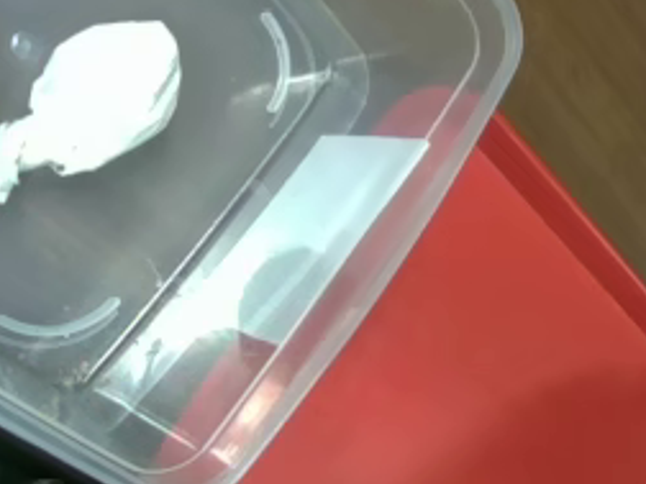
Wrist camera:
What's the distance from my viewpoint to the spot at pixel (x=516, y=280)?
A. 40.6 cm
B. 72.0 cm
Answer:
A
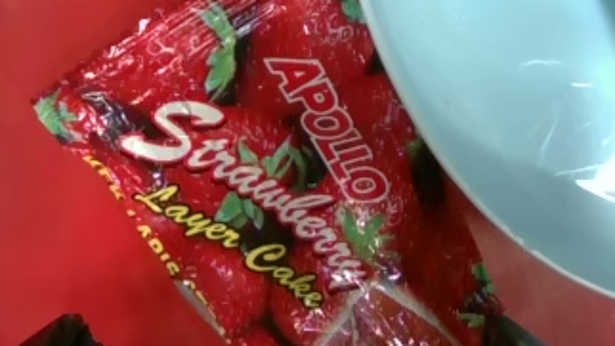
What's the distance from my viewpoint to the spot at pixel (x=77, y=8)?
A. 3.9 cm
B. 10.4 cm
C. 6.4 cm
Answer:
B
